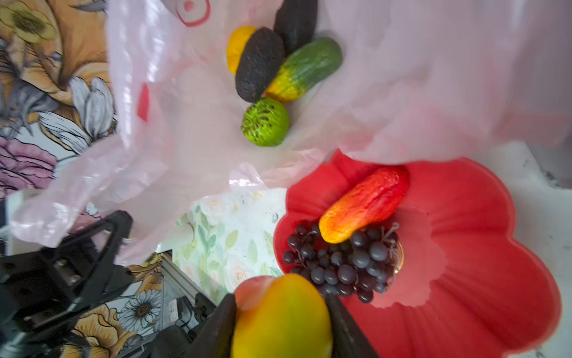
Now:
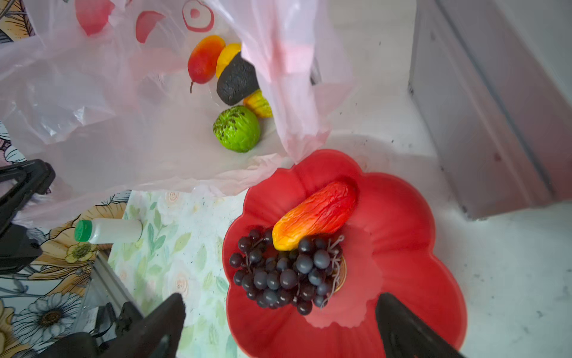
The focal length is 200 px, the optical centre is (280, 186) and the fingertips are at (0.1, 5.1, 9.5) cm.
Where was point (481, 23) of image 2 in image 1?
out of view
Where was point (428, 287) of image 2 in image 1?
[506, 269]
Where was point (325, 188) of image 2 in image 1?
[371, 177]
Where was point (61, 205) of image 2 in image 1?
[143, 242]
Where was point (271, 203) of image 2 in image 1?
[313, 197]
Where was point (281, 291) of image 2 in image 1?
[341, 285]
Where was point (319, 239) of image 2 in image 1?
[371, 229]
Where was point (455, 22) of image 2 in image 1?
out of view
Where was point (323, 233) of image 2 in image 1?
[374, 222]
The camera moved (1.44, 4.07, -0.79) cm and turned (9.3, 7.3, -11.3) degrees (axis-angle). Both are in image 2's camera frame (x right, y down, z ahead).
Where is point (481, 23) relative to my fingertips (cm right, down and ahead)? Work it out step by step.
Match in image 1: out of view, so can't triangulate
Estimated depth ≈ 9.7 cm
Right of the camera ≈ 9.8 cm
Down from the camera ≈ -7.4 cm
From the fingertips = (right, down, depth) − fingertips = (9.8, -7.4, 9.7) − (0.1, 5.1, 9.5) = (9.7, -12.5, 0.2) cm
Is that point where the fingertips would close? no
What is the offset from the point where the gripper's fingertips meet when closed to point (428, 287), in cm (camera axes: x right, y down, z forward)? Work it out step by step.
Match in image 1: (506, 269)
Lens distortion: small
Without the rotation = (506, 269) rotated by (-9.3, -7.3, 11.3) degrees = (451, 337)
Disparity in y = 337 − 287 = 50 px
Pixels from centre = 337 − 186 = 151 px
Depth = (focal length × move down − pixels from centre × move ahead) / disparity = (200 × 4.07 − 151 × (-0.79)) / 50 = (814 − (-119.29)) / 50 = 933.29 / 50 = 18.7 cm
Right of the camera ≈ 13.8 cm
Down from the camera ≈ 8.8 cm
From the fingertips = (right, down, depth) − fingertips = (13.8, 8.8, 18.7) − (0.1, 5.1, 9.5) = (13.7, 3.7, 9.2) cm
Is that point where the fingertips would close? no
